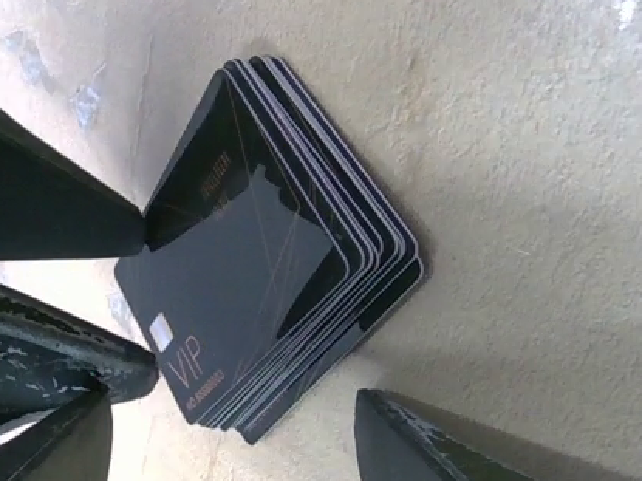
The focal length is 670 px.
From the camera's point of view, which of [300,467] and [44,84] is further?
[44,84]

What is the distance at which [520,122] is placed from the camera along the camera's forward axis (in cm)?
11.4

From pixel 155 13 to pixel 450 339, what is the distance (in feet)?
0.363

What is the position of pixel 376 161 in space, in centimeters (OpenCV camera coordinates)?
(1.0, -1.5, 13.6)

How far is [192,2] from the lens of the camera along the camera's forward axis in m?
0.162

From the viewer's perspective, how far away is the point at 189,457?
0.215m

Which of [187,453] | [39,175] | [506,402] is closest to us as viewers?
[506,402]

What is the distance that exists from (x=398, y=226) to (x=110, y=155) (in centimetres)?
11.1

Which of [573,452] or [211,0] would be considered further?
[211,0]

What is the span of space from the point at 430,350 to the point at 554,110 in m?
0.051

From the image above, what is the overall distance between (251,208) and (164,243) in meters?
0.038

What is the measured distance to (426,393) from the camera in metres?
0.140

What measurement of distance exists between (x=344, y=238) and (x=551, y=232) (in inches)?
1.47

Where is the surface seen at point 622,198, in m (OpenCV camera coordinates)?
(0.044, -0.006, 0.106)

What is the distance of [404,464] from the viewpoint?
0.104 m

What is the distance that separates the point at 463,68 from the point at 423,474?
0.220ft

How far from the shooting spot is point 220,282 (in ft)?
0.532

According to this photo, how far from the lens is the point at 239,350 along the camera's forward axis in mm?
163

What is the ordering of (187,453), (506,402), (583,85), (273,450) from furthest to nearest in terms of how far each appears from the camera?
1. (187,453)
2. (273,450)
3. (506,402)
4. (583,85)

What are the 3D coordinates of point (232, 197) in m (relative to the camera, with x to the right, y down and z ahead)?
(-0.020, -0.010, 0.152)

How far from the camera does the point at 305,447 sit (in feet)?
0.563

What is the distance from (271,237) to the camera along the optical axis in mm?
146

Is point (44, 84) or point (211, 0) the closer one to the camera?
point (211, 0)
